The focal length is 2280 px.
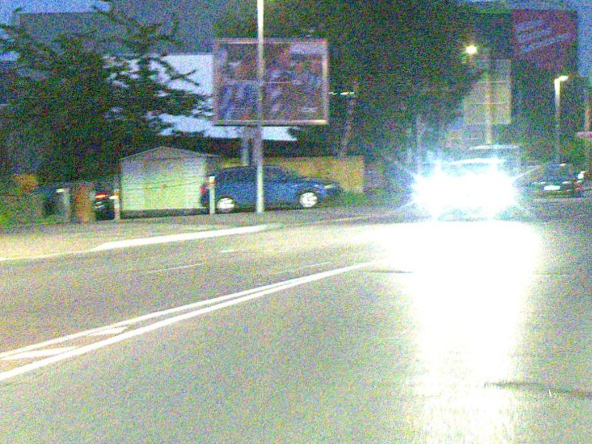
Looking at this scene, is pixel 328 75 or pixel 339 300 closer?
pixel 339 300

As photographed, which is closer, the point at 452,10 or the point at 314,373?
the point at 314,373

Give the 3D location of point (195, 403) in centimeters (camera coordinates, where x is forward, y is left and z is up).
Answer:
(1335, 59, -106)

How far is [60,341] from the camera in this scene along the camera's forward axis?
17.7 meters

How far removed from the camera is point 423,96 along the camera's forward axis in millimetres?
78033

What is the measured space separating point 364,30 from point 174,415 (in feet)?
199

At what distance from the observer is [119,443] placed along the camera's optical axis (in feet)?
38.2

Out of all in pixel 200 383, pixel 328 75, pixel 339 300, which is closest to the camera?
pixel 200 383

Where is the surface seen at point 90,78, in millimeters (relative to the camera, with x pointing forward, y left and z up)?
(71970, 6530, 4502)

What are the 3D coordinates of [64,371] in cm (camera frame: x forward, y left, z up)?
(1521, 155, -99)

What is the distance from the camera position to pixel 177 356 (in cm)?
1634

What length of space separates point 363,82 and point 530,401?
212 ft

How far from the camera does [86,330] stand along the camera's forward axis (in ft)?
61.1

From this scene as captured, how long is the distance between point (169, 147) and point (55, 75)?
479 cm

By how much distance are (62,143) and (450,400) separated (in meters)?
63.6

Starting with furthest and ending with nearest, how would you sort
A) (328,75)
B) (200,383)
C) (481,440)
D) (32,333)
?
(328,75) > (32,333) > (200,383) > (481,440)

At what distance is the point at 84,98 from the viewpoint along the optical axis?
74.1 m

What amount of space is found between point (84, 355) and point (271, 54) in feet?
190

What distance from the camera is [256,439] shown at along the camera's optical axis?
11793 mm

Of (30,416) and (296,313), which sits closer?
(30,416)

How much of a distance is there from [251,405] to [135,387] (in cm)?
132

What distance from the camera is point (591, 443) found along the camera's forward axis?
38.7ft

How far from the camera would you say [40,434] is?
11901 mm
